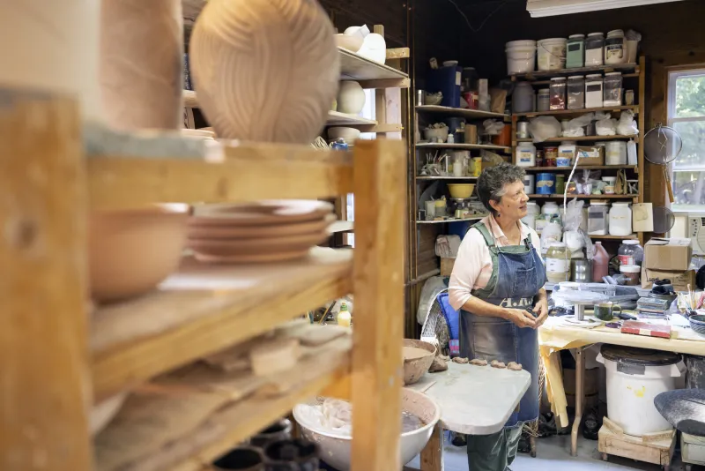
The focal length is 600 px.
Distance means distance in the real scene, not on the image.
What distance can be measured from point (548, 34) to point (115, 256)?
239 inches

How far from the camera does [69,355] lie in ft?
1.36

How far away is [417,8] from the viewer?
18.1 ft

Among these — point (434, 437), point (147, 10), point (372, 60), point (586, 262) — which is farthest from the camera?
point (586, 262)

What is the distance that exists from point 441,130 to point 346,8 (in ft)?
4.83

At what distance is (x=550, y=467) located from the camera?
12.0ft

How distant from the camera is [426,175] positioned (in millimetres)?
5273

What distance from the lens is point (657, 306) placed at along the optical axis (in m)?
3.88

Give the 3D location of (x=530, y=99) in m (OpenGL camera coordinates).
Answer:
(1.71, 1.31, -5.81)

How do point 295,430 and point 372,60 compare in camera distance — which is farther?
point 372,60

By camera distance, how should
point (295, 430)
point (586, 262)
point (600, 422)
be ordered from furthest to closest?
point (586, 262), point (600, 422), point (295, 430)

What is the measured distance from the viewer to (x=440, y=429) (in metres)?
2.12

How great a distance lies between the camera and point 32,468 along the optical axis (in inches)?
15.7

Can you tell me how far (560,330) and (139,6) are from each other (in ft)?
11.0

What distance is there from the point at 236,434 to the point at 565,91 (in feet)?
18.3

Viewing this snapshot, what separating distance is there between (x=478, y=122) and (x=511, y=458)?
12.5ft

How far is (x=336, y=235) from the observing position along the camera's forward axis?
3.61 meters

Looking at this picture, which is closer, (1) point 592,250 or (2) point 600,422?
(2) point 600,422

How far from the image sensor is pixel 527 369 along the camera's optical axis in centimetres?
326

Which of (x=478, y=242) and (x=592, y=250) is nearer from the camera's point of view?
(x=478, y=242)

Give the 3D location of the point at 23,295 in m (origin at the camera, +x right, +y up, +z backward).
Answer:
(-0.21, -0.04, -0.39)

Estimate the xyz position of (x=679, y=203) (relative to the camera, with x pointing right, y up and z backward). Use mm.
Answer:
(3037, 299, -5602)

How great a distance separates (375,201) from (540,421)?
3.70 m
